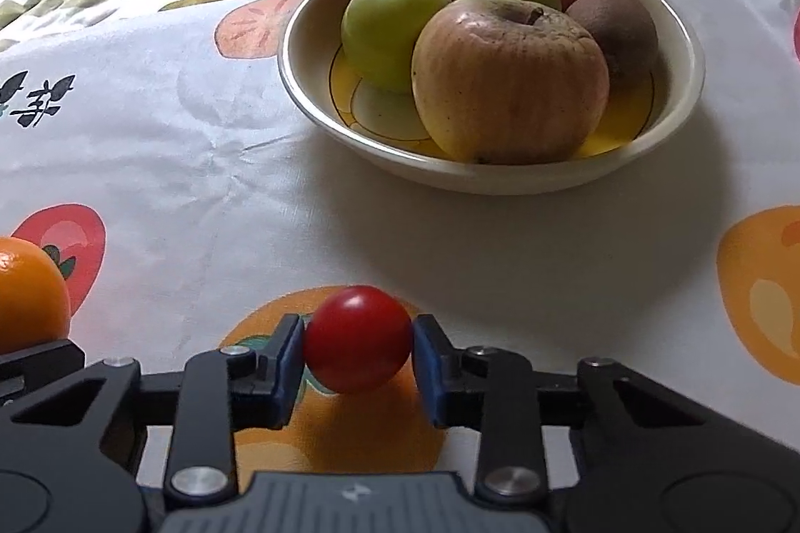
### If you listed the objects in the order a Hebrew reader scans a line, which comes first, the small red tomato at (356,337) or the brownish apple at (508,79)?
The brownish apple.

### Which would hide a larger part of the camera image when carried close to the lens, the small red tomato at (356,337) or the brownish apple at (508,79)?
The brownish apple.

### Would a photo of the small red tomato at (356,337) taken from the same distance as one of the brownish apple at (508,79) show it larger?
No.

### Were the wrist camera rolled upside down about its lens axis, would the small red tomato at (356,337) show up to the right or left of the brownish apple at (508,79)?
Right.

